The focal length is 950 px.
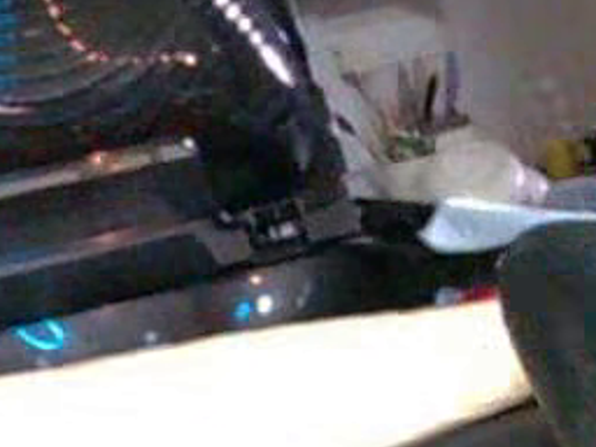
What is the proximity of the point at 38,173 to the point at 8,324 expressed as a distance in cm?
12.8

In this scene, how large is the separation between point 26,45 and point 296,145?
0.827 feet

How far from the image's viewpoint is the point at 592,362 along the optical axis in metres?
0.09

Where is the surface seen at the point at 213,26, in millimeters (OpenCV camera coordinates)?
(-73, -169, 805)

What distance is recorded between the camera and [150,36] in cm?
78.8

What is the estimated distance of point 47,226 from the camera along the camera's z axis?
2.532ft

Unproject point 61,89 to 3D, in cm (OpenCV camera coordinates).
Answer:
(-19.5, -11.0, 75.9)

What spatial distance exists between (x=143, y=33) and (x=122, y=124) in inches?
3.18

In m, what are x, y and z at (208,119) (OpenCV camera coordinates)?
(-0.077, -0.088, 0.806)

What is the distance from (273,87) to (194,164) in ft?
0.32

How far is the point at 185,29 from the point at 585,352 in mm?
735

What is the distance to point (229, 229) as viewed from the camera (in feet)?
2.72

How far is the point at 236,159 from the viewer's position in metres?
0.83

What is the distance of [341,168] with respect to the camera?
87.1 centimetres

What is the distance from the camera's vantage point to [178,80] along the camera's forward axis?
0.79 meters

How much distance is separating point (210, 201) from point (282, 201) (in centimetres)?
6.6

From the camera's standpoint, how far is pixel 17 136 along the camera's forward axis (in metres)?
0.75

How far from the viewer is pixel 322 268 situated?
0.81 m
